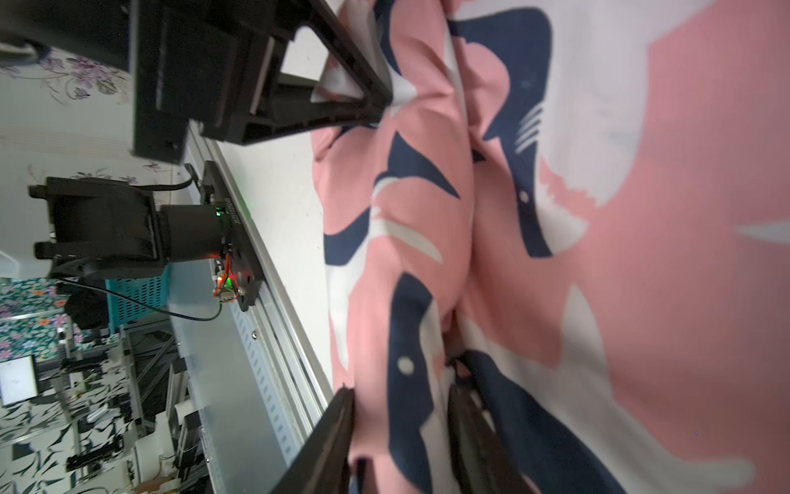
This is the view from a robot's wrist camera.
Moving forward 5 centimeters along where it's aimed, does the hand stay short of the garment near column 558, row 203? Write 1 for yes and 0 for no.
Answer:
0
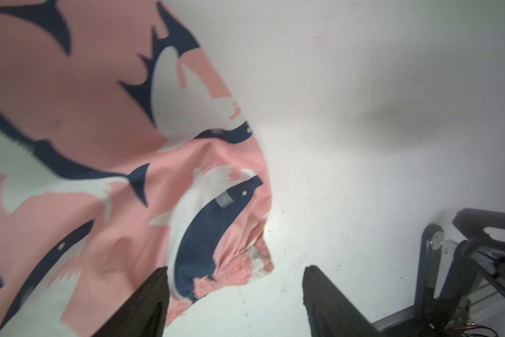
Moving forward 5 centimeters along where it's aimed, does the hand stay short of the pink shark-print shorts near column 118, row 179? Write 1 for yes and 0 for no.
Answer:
1
